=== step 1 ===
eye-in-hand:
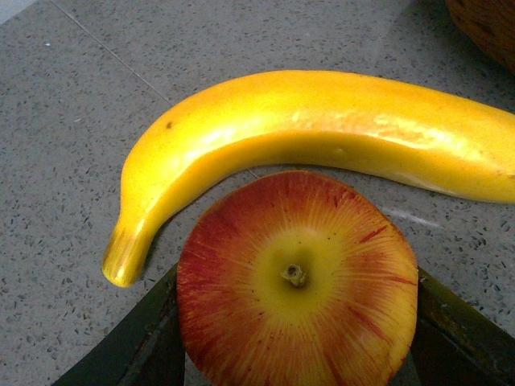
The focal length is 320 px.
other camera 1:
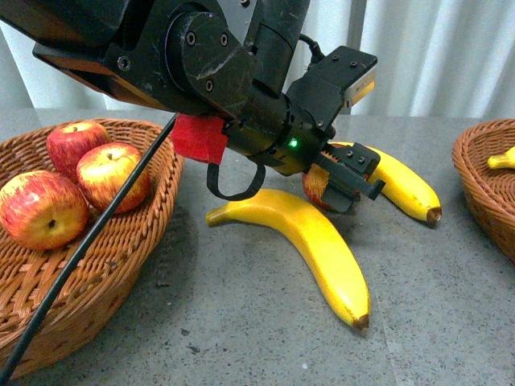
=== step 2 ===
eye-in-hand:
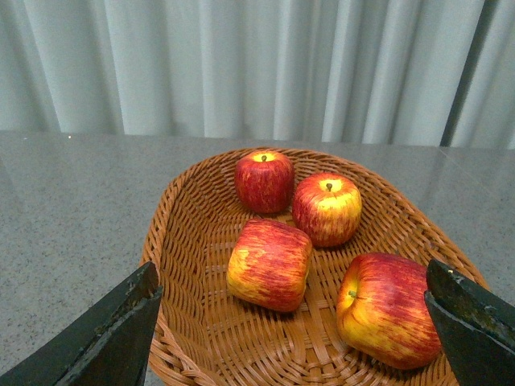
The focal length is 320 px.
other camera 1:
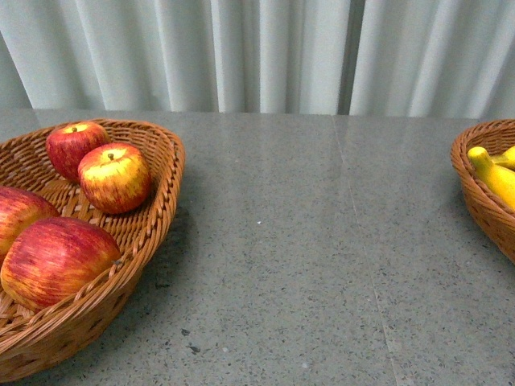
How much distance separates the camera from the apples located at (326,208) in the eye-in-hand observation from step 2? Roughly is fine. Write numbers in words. Two hundred ninety-eight millimetres
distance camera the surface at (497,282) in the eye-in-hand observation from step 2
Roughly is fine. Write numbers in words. Three hundred eleven millimetres
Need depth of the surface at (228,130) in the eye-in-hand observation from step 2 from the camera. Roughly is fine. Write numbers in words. Six hundred sixty-four millimetres
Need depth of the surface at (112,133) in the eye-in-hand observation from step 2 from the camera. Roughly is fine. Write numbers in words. Seven hundred sixteen millimetres
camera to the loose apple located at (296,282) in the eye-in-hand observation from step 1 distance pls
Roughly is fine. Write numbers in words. Seventy-six millimetres
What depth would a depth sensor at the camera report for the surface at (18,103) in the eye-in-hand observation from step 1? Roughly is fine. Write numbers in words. Two hundred six millimetres
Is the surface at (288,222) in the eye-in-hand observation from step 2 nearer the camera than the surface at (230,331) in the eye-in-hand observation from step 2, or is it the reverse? The surface at (230,331) in the eye-in-hand observation from step 2
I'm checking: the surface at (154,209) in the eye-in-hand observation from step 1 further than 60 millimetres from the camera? Yes
